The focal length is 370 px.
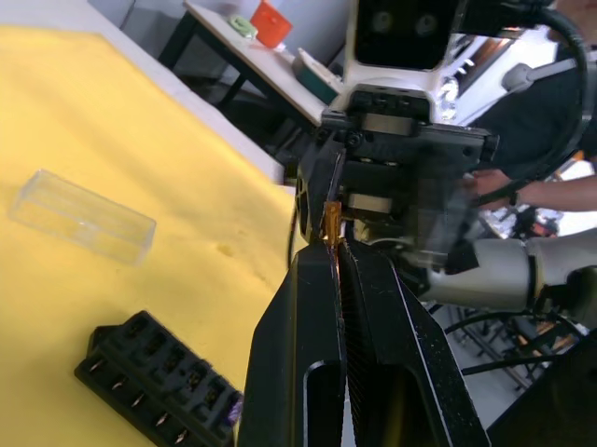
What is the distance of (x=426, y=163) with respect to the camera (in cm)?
15.1

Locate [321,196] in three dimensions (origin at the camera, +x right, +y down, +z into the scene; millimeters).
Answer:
(8, -10, 137)

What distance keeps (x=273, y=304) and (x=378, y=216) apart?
0.368 ft

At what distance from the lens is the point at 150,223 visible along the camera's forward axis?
12.44 inches

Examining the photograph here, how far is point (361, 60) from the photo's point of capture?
0.522 ft

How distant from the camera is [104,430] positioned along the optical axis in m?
0.190

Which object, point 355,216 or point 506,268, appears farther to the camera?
point 506,268

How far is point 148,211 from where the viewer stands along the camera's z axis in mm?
329

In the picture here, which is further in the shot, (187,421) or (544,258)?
(544,258)

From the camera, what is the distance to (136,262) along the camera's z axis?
276 millimetres

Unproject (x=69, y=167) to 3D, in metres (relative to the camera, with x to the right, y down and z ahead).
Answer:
(-0.190, -0.047, 0.300)

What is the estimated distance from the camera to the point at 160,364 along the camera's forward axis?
8.12 inches

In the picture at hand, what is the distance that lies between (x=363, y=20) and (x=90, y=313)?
226 mm

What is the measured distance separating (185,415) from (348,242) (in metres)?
0.169

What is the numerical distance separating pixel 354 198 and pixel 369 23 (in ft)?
0.249

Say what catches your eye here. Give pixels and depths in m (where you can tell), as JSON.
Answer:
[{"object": "clear cover", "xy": [82, 215]}, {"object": "yellow fuse", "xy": [330, 221], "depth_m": 0.104}]

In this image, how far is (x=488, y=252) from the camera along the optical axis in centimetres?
32.5

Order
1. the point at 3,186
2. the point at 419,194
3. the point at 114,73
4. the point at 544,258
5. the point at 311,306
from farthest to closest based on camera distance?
1. the point at 114,73
2. the point at 544,258
3. the point at 3,186
4. the point at 419,194
5. the point at 311,306
